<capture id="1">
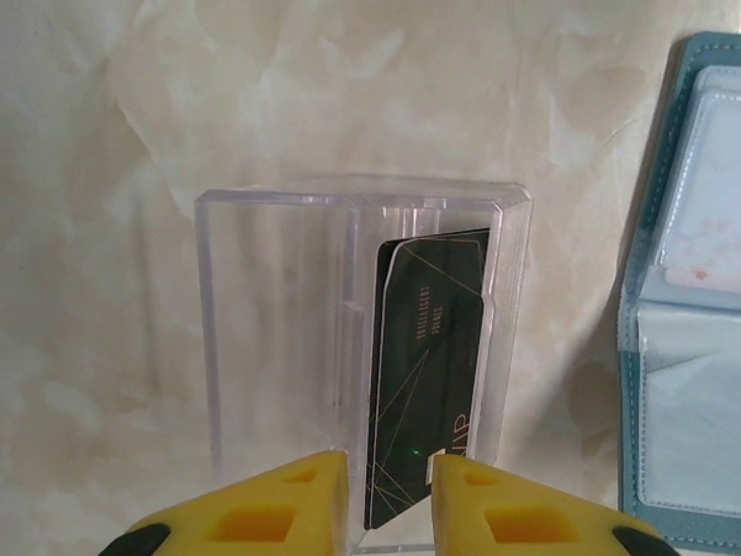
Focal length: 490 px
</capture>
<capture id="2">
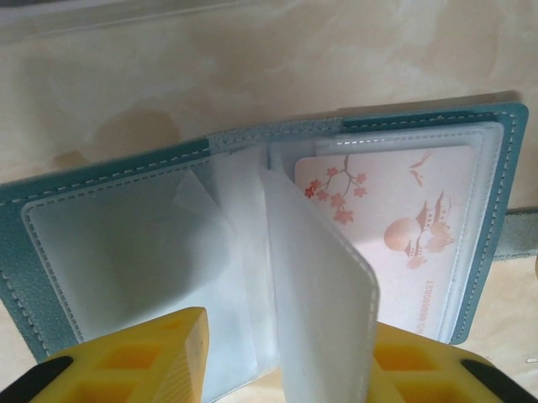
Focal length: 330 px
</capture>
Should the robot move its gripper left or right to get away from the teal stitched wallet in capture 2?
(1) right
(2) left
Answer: 1
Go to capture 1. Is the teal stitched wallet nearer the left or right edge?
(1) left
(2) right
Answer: 2
